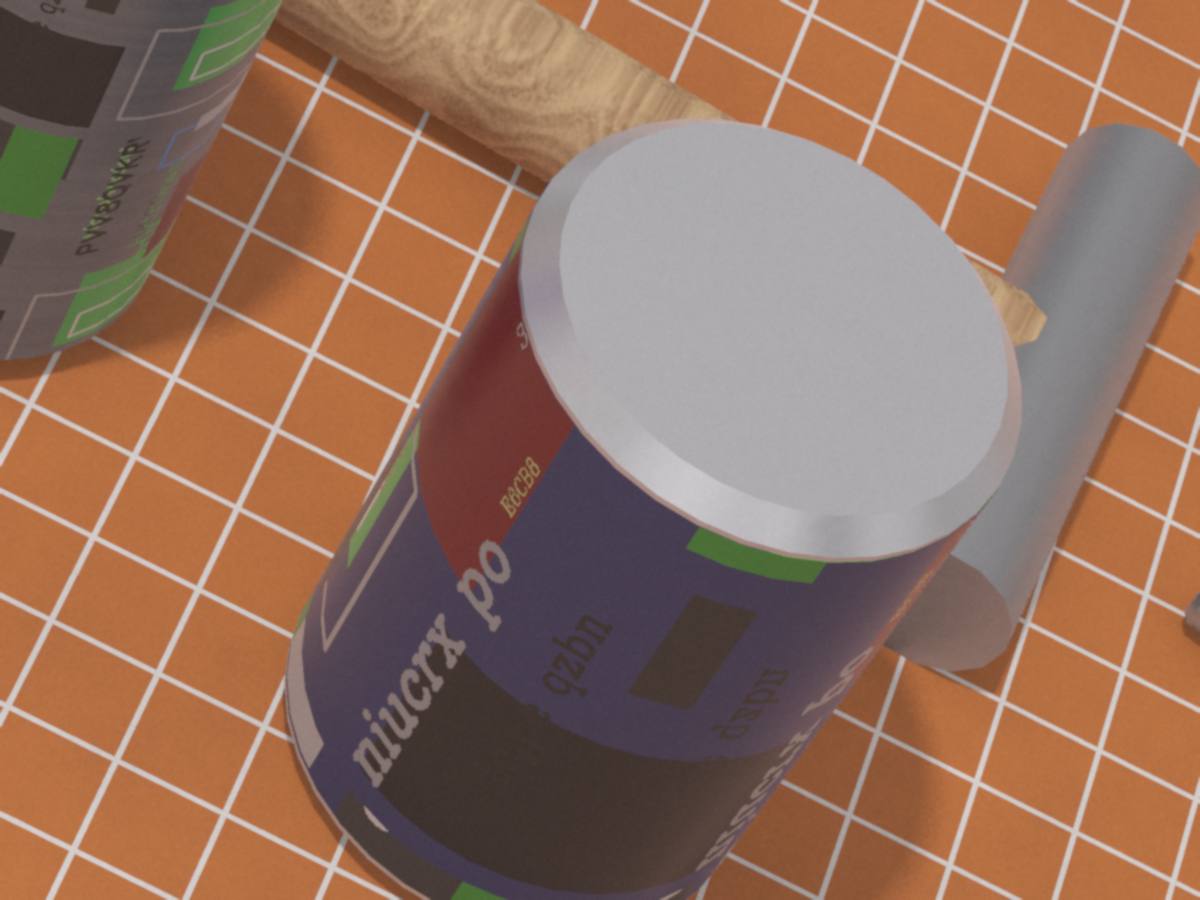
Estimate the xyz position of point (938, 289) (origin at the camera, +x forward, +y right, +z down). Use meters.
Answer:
(0.686, 0.047, -0.022)

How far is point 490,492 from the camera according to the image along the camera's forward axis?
673mm

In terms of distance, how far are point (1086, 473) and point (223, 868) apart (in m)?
0.172

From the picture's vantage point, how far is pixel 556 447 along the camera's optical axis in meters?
0.658

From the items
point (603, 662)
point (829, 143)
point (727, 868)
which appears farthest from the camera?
point (829, 143)

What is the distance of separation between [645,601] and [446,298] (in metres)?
0.147

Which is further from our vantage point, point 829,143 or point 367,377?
point 829,143

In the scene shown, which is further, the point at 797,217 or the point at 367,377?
the point at 367,377

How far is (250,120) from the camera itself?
31.83 inches

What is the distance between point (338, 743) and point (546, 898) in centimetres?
3.8

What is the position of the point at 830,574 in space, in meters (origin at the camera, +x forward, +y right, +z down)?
(0.659, 0.031, 0.017)

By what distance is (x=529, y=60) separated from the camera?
80.6 centimetres

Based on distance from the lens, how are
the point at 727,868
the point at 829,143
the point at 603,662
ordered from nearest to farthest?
1. the point at 603,662
2. the point at 727,868
3. the point at 829,143

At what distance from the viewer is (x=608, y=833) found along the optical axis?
0.707 meters

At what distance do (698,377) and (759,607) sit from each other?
0.105 feet

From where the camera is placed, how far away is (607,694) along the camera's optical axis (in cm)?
68.1

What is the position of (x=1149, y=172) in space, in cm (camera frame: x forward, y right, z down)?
(84.0, 9.3, -4.7)

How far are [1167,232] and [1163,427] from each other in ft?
0.111

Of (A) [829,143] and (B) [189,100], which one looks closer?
(B) [189,100]

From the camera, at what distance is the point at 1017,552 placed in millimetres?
781

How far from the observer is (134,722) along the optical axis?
2.397 ft

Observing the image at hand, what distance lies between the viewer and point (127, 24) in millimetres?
692

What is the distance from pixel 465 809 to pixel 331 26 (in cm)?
15.8
